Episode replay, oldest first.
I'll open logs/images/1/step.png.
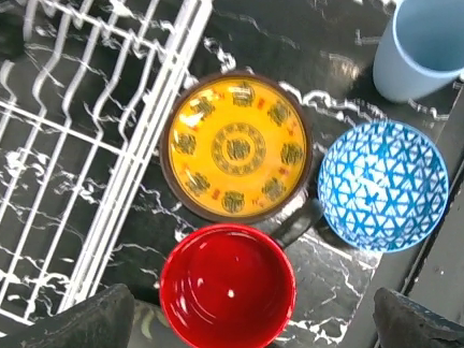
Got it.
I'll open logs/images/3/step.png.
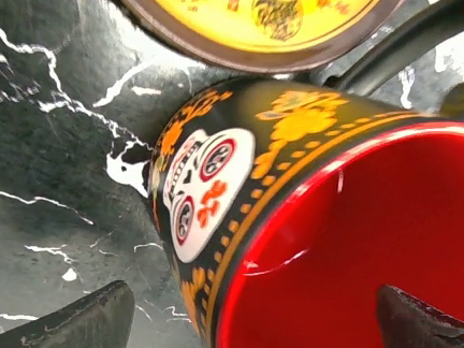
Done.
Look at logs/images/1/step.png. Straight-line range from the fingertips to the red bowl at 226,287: 27 centimeters.
